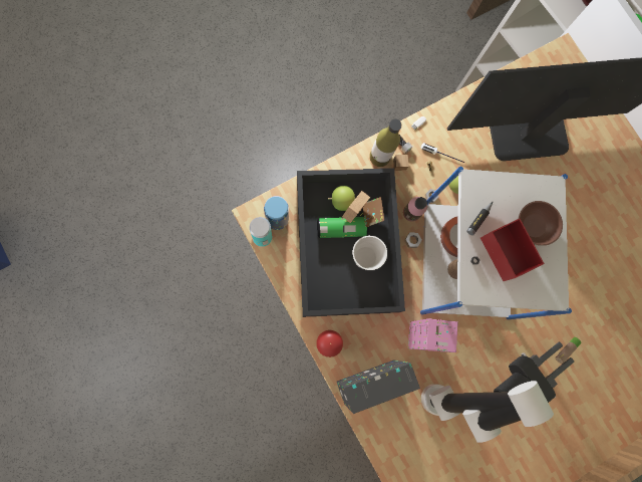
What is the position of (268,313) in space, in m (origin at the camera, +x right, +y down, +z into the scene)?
(-0.216, 0.298, 2.241)

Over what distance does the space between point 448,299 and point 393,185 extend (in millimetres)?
340

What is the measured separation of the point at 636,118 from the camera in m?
1.579

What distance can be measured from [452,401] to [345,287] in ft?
1.310

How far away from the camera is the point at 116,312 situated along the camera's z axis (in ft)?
7.239

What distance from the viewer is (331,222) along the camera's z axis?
4.744 ft

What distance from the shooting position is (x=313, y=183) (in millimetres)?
1516

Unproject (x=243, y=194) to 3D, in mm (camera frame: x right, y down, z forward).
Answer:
(-331, -198, 2326)

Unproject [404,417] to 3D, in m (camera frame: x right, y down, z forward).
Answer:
(0.217, 0.457, 1.419)

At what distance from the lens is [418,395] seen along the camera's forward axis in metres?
1.431

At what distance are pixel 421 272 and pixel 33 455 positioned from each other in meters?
1.670

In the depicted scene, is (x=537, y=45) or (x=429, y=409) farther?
(x=537, y=45)

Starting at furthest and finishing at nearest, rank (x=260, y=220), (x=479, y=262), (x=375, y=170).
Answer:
1. (x=375, y=170)
2. (x=260, y=220)
3. (x=479, y=262)

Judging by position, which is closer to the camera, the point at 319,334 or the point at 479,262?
the point at 479,262

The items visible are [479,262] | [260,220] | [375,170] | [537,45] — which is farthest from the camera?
[537,45]

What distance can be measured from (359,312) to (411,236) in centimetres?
27.4

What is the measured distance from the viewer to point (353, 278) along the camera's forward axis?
147.4cm

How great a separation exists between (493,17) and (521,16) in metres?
0.622

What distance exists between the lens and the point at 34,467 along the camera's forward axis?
208.4 cm

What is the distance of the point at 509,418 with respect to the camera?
3.478 ft

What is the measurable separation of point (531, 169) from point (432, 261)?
0.405 meters

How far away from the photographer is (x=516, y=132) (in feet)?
5.157

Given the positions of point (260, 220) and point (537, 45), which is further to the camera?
point (537, 45)
